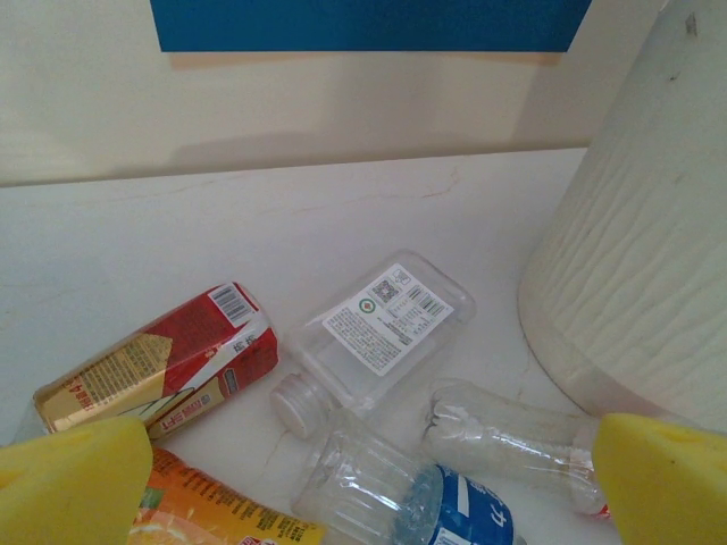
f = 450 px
**Is the blue label at <475, 517> neither left of the centre nor in the exact middle of the photo?**
Yes.

**If the photo is trimmed a little at a time from the bottom, which of the white label at <382, 323> or the blue label at <475, 517> gets cut off first?**
The blue label.

**With the gripper at the image centre, which of its sides is more likely to bump the blue label at <475, 517>, left or right?**
Right.

